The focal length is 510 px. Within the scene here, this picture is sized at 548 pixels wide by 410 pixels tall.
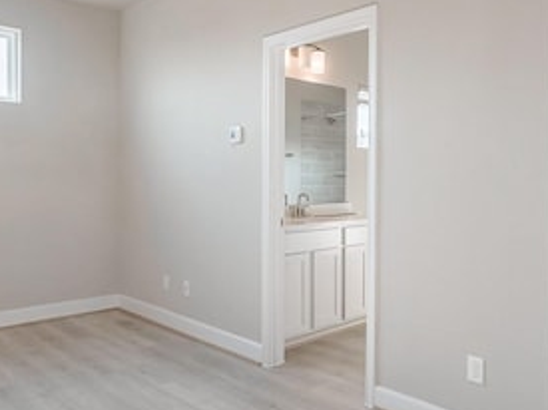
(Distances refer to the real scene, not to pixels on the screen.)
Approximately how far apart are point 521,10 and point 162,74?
10.6 feet

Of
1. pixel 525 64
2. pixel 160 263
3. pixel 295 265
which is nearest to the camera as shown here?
pixel 525 64

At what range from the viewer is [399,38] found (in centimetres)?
269

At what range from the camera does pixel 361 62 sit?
16.4 feet

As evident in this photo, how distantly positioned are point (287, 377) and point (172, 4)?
3191 mm

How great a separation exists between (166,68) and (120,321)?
232 centimetres

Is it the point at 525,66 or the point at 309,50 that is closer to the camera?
the point at 525,66

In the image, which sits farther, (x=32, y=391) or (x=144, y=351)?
(x=144, y=351)

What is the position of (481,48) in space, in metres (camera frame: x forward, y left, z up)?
(2.36, -1.01, 0.77)

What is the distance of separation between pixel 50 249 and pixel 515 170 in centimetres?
415

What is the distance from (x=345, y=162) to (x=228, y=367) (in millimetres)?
2225

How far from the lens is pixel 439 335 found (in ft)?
8.76

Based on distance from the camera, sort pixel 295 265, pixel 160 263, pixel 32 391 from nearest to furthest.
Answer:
pixel 32 391
pixel 295 265
pixel 160 263

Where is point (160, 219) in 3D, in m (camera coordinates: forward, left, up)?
(4.73, 1.01, -0.10)

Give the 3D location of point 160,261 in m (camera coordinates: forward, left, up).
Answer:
(4.74, 1.00, -0.48)

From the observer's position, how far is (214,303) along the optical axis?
4.15m

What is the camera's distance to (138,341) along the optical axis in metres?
4.27

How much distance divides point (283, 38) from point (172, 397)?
7.74 ft

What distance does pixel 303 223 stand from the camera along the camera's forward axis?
4011mm

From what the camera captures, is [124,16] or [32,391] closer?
[32,391]

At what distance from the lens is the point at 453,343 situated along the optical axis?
261 cm

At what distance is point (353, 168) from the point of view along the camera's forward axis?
16.5ft

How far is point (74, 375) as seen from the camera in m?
3.59
